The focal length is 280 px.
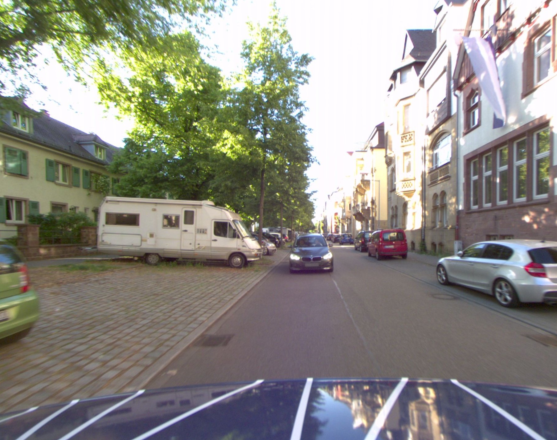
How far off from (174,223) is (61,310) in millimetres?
8140

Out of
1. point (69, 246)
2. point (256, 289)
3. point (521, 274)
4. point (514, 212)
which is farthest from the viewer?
point (69, 246)

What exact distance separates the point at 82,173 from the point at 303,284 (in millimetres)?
20168

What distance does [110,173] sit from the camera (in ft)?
81.6

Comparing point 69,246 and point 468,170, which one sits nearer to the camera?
point 468,170

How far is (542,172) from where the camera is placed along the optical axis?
359 inches

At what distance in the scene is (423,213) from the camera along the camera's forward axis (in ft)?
58.9

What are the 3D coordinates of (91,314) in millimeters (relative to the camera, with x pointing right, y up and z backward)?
(-3672, -1893, -5951)

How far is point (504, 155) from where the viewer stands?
11064 millimetres

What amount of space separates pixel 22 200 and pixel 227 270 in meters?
13.6

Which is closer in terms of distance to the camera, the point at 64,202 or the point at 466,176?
the point at 466,176

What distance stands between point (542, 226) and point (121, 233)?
15.9 m

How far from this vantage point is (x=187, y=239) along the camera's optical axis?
1249 centimetres

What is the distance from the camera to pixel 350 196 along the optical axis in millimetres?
49356

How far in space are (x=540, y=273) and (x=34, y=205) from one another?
23.6m

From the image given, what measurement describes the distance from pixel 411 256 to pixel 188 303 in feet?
48.1

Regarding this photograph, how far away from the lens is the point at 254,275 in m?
11.2

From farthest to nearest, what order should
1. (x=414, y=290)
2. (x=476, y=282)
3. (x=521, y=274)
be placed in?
(x=414, y=290) > (x=476, y=282) > (x=521, y=274)

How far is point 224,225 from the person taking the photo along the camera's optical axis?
14508 millimetres

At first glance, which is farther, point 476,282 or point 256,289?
point 256,289

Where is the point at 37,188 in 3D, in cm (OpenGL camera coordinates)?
(-1414, 176, -1868)

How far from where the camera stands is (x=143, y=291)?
8.13 m

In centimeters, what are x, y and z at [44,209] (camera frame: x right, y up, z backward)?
(-1410, 54, -1911)
